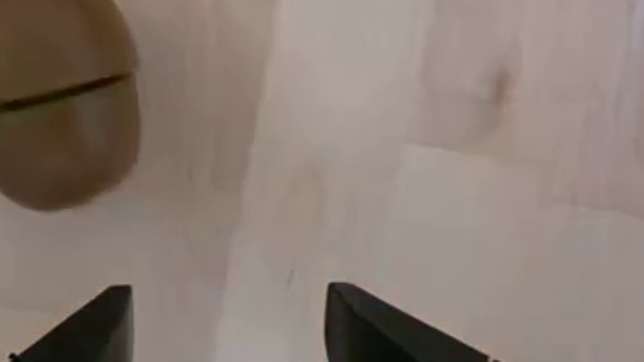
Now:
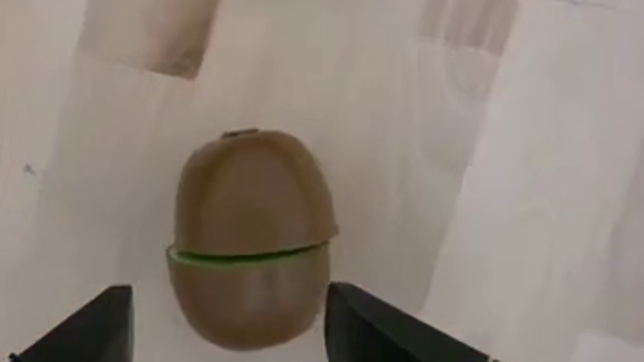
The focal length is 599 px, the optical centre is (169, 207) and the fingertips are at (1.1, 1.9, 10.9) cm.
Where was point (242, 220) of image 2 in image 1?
[28, 56]
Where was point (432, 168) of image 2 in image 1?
out of view
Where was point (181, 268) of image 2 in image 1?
out of view
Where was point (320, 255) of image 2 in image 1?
[124, 90]
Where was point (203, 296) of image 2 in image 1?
[5, 154]
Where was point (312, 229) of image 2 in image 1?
[105, 59]
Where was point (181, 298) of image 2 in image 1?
out of view
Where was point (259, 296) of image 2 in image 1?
[64, 143]
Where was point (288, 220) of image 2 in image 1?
[79, 52]
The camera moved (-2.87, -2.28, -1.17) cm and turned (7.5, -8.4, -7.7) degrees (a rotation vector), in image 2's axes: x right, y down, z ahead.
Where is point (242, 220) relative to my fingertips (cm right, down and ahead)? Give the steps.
In image 1: (28, 56)
Lens distortion: small
Corrected for the turn = (28, 56) rotated by (-7.5, 8.4, 7.7) degrees = (136, 128)
Parallax in x = 136 - 242 = -106 px
Pixels from centre = 136 - 169 = -33 px
Depth = (focal length * move right - pixels from centre * move ahead) / parallax = (599 * (-2.87) - (-33) * (-1.17)) / (-106) = (-1719.13 - 38.61) / (-106) = -1757.74 / (-106) = 16.6 cm
Right of the camera = (x - centre x) * depth / focal length = (242 - 169) * 16.6 / 599 = 2.0 cm
Down from the camera = (y - centre y) * depth / focal length = (220 - 207) * 16.6 / 599 = 0.4 cm
Offset = (right, down, depth) - fingertips = (2.0, 0.4, 16.6) - (1.1, 1.9, 10.9) = (0.9, -1.5, 5.7) cm
Between the fingers? no
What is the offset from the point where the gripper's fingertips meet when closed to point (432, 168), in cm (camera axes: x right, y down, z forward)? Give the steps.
In image 1: out of view, so can't triangulate
Depth by eye: about 19.4 cm
Right of the camera = (x - centre x) * depth / focal length = (432 - 169) * 19.4 / 599 = 8.5 cm
Down from the camera = (y - centre y) * depth / focal length = (168 - 207) * 19.4 / 599 = -1.3 cm
Offset = (right, down, depth) - fingertips = (8.5, -1.3, 19.4) - (1.1, 1.9, 10.9) = (7.4, -3.2, 8.5) cm
Between the fingers? no
